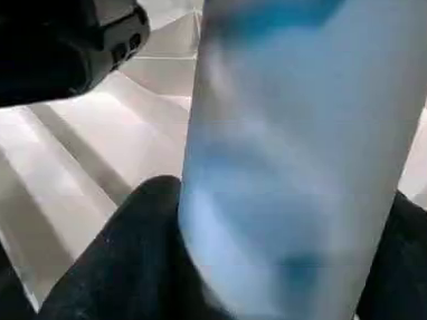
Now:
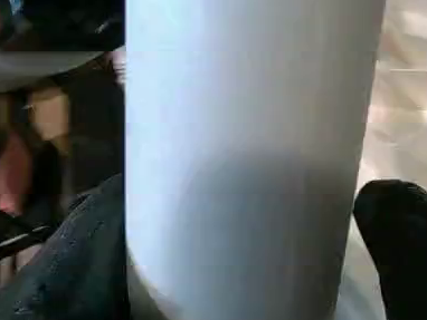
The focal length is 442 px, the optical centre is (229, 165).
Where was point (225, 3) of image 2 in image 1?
out of view
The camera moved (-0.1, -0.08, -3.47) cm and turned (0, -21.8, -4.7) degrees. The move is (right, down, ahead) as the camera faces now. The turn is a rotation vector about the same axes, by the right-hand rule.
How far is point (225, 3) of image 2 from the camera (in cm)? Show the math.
Same point in image 1: out of view, so can't triangulate
Depth ≈ 6.1 cm
